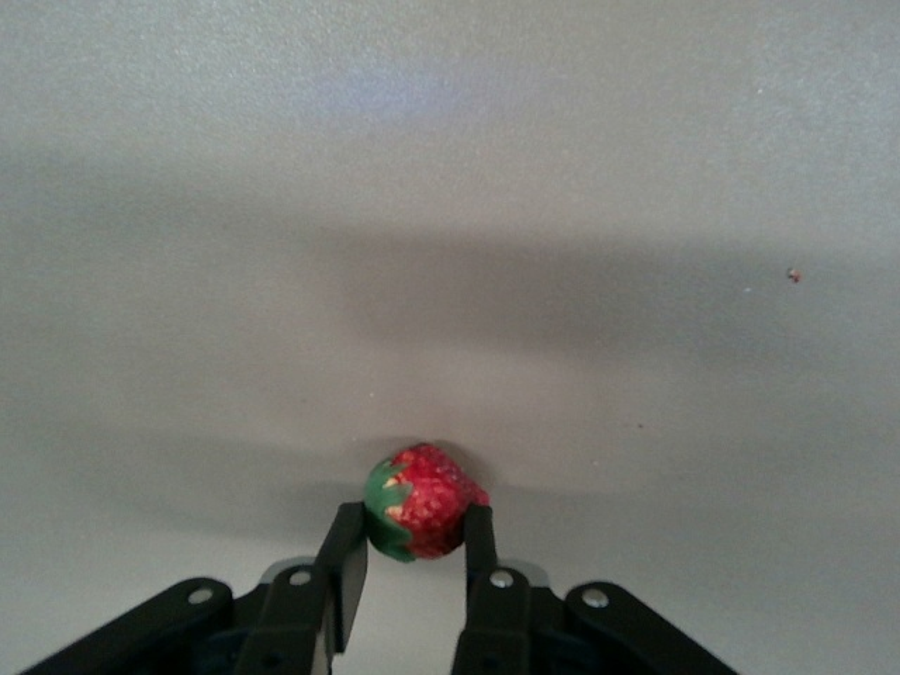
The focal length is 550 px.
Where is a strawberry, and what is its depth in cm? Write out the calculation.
Location: (419, 492)
Edges: (376, 547), (457, 466)
Apparent span = √((457 - 376)² + (547 - 466)²) = 115 px
Actual span ≈ 3.3 cm
Distance from the camera = focal length · actual span / apparent span = 550 · 3.3 / 115 = 15.8 cm
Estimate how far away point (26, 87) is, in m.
0.141
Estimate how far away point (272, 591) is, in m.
0.114
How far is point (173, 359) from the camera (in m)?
0.164
